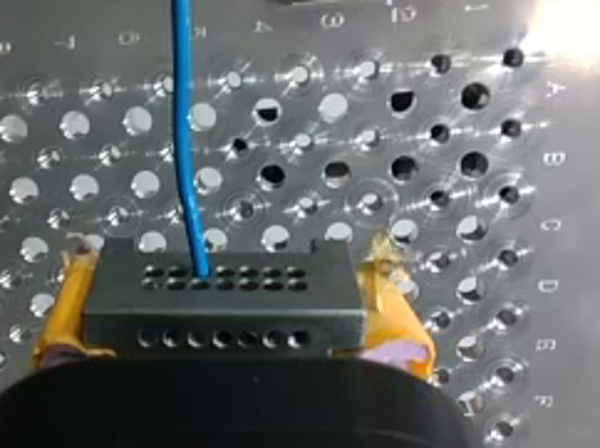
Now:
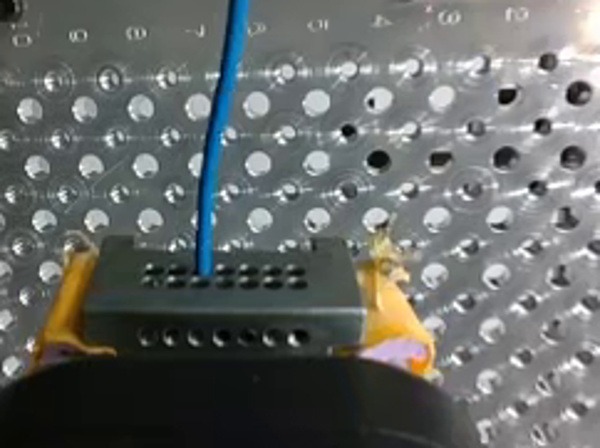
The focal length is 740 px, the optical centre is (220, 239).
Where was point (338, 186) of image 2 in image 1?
[232, 205]
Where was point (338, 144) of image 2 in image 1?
[228, 160]
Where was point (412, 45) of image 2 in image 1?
[298, 52]
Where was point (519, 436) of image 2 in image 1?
out of view
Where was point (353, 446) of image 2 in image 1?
on the gripper
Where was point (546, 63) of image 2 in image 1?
[439, 65]
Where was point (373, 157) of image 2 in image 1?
[266, 172]
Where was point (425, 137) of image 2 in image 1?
[318, 149]
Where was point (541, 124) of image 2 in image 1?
[438, 131]
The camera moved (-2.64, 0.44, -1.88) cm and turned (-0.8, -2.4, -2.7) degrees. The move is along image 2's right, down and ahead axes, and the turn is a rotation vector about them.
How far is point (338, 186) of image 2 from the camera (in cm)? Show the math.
In image 1: (232, 205)
Lens distortion: small
With the camera's turn undone = (232, 205) rotated by (0.8, 2.4, 2.7) degrees = (265, 196)
Parallax in x = 265 - 338 = -73 px
Pixels from centre = 265 - 220 = 45 px
Depth = (focal length * move right - pixels from centre * move ahead) / parallax = (740 * (-2.64) - 45 * (-1.88)) / (-73) = (-1953.6 - (-84.6)) / (-73) = -1869 / (-73) = 25.6 cm
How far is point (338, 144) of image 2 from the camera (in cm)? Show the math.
In image 1: (228, 160)
Lens distortion: small
With the camera's turn undone = (228, 160) rotated by (0.8, 2.4, 2.7) degrees = (263, 151)
Parallax in x = 263 - 338 = -75 px
Pixels from centre = 263 - 220 = 43 px
Depth = (focal length * move right - pixels from centre * move ahead) / parallax = (740 * (-2.64) - 43 * (-1.88)) / (-75) = (-1953.6 - (-80.84)) / (-75) = -1872.76 / (-75) = 25.0 cm
